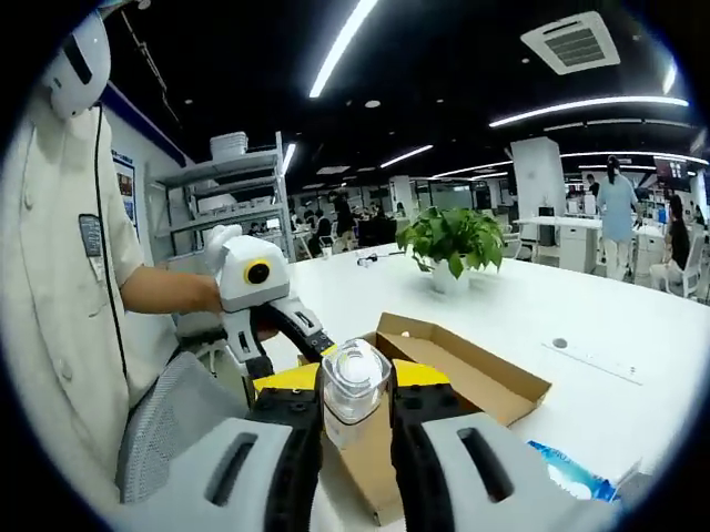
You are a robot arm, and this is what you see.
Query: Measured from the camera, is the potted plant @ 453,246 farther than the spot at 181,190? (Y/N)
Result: N
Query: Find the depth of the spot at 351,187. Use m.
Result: 6.05 m
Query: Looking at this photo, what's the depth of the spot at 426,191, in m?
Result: 5.67 m
